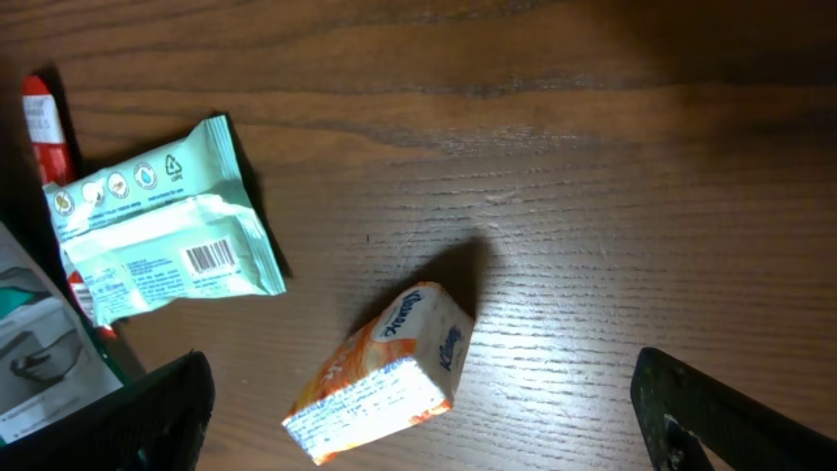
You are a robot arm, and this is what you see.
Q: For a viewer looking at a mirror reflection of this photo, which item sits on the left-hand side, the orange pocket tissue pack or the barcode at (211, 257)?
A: the orange pocket tissue pack
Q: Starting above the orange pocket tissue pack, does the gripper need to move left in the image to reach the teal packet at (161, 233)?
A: yes
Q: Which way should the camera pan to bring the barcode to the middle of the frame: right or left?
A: left
